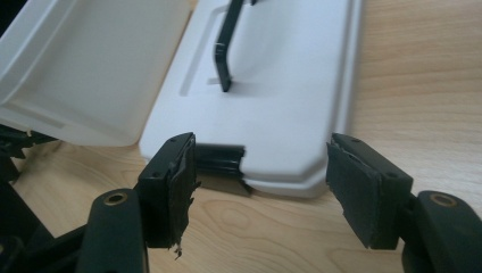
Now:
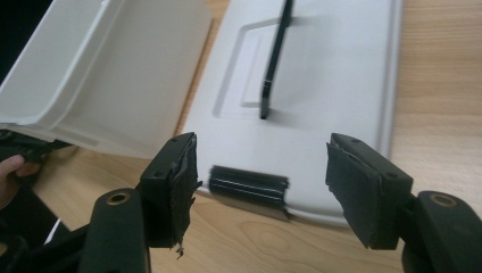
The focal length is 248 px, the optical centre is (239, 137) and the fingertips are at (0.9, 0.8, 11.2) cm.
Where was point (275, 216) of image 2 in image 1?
[237, 192]
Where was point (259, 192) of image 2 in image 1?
[216, 164]
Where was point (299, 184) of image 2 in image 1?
[255, 152]
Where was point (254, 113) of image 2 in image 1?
[217, 88]
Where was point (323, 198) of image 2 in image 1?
[281, 164]
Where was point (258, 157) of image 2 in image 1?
[218, 129]
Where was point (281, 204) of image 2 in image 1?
[237, 174]
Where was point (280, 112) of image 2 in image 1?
[240, 83]
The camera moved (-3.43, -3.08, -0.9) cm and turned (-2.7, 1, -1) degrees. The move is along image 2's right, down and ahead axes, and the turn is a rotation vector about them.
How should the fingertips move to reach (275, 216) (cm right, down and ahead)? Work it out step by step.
Match in image 1: (237, 192)
Lens distortion: small
Corrected for the turn = (237, 192) rotated by (2.7, -1, 1) degrees = (232, 180)
Disparity in x = 232 - 275 = -43 px
Pixels from centre = 232 - 239 = -7 px
Depth = (focal length · move right - pixels from centre · move ahead) / disparity = (248 · (-3.43) - (-7) · (-0.9)) / (-43) = (-850.64 - 6.3) / (-43) = -856.94 / (-43) = 19.9 cm
Right of the camera = (x - centre x) · depth / focal length = (275 - 239) · 19.9 / 248 = 2.9 cm
Down from the camera = (y - centre y) · depth / focal length = (216 - 137) · 19.9 / 248 = 6.3 cm
Offset = (right, down, depth) - fingertips = (2.9, 6.3, 19.9) - (0.9, 0.8, 11.2) = (2.0, 5.5, 8.7) cm
Would closing now pinch that exact spot? no
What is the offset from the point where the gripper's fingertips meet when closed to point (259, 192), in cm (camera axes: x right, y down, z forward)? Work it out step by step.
Match in image 1: (216, 164)
Lens distortion: small
Corrected for the turn = (216, 164) rotated by (2.7, -1, 1) degrees = (211, 152)
Disparity in x = 211 - 259 = -48 px
Pixels from centre = 211 - 239 = -28 px
Depth = (focal length · move right - pixels from centre · move ahead) / disparity = (248 · (-3.43) - (-28) · (-0.9)) / (-48) = (-850.64 - 25.2) / (-48) = -875.84 / (-48) = 18.2 cm
Right of the camera = (x - centre x) · depth / focal length = (259 - 239) · 18.2 / 248 = 1.5 cm
Down from the camera = (y - centre y) · depth / focal length = (192 - 137) · 18.2 / 248 = 4.0 cm
Offset = (right, down, depth) - fingertips = (1.5, 4.0, 18.2) - (0.9, 0.8, 11.2) = (0.6, 3.2, 7.0) cm
Would closing now pinch that exact spot? no
